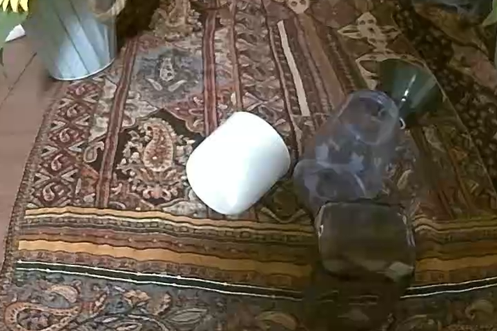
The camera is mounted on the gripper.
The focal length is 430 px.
Discarding the one that sits higher in the picture, which of the dark green cup at (408, 86) or the white cup at (237, 163) is kept?
Answer: the white cup
In a mirror-image copy of this picture, where would the dark green cup at (408, 86) be relative to the white cup at (237, 163): left or right?
Answer: left
Is this statement true or false: the white cup at (237, 163) is not to the right of the dark green cup at (408, 86)?
Answer: true
